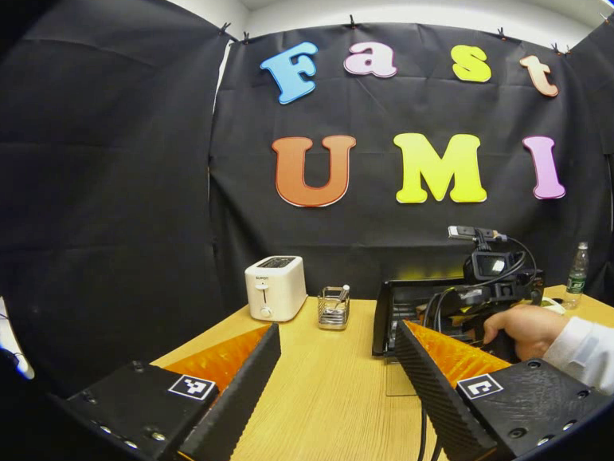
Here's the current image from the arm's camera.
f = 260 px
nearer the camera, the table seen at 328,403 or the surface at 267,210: The table seen at 328,403.
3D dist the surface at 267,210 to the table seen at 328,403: 30.8 inches.
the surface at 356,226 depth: 35.2 inches.
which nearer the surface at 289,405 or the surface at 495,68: The surface at 289,405.
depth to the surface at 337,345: 20.4 inches.
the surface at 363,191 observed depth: 34.7 inches.
